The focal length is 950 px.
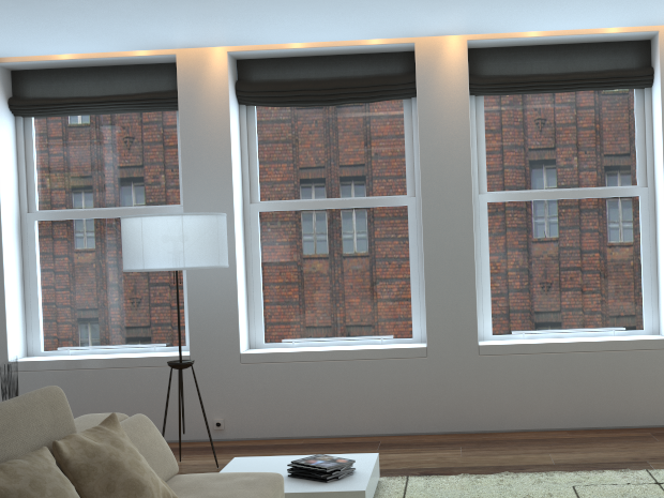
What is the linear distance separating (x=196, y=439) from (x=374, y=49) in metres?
3.34

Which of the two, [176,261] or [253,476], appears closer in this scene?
[253,476]

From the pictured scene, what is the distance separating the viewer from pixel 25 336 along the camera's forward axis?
7.97 metres

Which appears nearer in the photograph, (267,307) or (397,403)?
(397,403)

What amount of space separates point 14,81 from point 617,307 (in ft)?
17.0

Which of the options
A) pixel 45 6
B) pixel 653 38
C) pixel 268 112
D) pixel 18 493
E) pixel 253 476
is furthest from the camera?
pixel 268 112

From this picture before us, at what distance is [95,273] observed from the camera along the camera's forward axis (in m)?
7.91

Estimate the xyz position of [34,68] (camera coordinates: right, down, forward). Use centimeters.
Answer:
(-236, -145, 787)

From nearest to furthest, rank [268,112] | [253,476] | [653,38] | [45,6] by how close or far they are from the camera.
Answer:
1. [253,476]
2. [45,6]
3. [653,38]
4. [268,112]

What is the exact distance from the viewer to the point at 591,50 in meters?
7.35

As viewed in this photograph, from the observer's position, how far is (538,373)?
23.4 ft

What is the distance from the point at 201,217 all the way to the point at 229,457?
1.77 meters

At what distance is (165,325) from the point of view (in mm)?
7842

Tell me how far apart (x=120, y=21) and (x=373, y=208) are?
2401mm

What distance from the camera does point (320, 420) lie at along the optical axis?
24.1 ft

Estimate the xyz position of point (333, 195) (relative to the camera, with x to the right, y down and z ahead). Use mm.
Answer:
(17, -431, 7699)

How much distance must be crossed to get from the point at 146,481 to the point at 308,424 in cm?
364

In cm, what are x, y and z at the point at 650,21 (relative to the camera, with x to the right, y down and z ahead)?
(229, -163, 669)

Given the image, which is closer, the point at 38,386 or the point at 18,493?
the point at 18,493

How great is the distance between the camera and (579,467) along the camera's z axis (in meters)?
5.92

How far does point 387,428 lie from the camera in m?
7.28

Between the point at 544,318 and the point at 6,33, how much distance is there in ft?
14.6

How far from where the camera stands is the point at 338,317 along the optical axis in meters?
7.66
